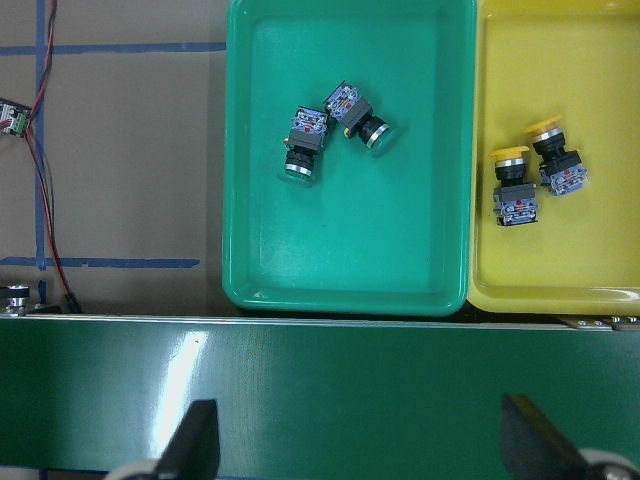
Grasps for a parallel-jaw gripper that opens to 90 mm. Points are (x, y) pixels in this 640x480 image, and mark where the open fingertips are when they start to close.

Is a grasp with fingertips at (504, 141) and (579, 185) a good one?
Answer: No

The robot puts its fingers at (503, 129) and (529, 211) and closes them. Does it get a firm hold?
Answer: No

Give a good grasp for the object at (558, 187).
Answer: [[530, 120], [567, 198]]

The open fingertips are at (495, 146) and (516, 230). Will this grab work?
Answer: Yes

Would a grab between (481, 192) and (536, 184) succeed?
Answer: Yes

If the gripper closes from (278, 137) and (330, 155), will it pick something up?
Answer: Yes

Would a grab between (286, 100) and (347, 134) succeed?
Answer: No

